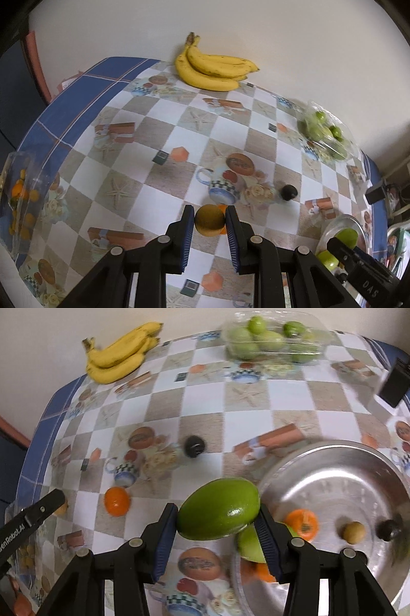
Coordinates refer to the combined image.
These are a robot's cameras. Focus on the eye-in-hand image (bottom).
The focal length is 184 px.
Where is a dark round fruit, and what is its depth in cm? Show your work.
Location: (195, 446)
Endpoints: (184, 453), (203, 439)
Apparent size = √((203 − 184)² + (453 − 439)²) = 24 px
True size ≈ 2.9 cm
Distance from the camera = focal length × true size / apparent size = 184 × 2.9 / 24 = 22.2 cm
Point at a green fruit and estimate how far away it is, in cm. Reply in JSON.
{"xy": [249, 543], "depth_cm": 13.7}
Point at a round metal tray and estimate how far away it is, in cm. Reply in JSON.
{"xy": [344, 470], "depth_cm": 18.0}
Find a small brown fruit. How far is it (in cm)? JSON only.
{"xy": [353, 532], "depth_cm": 14.0}
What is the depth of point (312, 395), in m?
0.235
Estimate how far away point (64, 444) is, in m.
0.329
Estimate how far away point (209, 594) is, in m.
0.167
